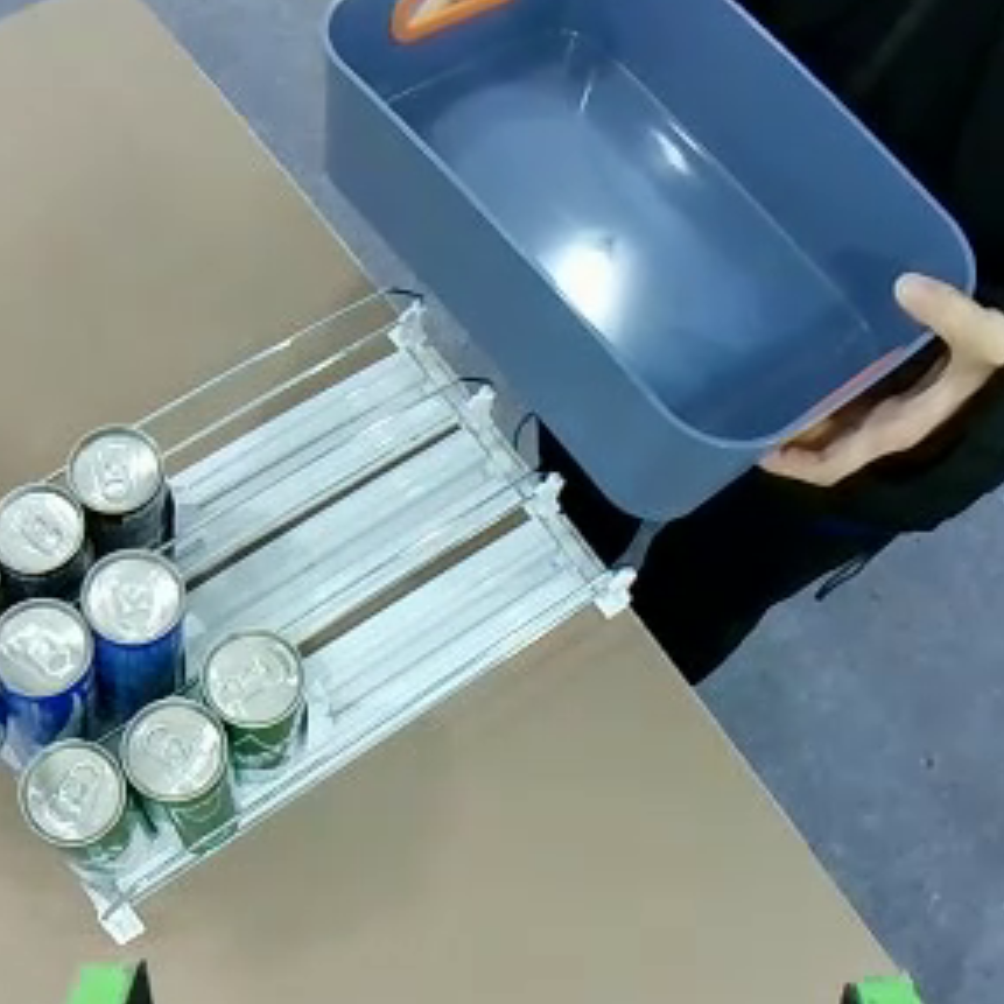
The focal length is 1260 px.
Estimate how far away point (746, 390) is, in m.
0.586
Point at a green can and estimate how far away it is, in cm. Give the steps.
Location: (250, 680)
Edges: (210, 706), (304, 698)
Span in the image = √((304 − 210)² + (706 − 698)²) = 94 px
Real span ≈ 4.6 cm
Depth = focal length × real span ÷ span in the image = 1260 × 4.6 ÷ 94 = 61.7 cm
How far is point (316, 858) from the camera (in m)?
0.727
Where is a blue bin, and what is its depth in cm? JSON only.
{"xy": [655, 218], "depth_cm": 61.1}
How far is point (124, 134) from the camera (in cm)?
86.9
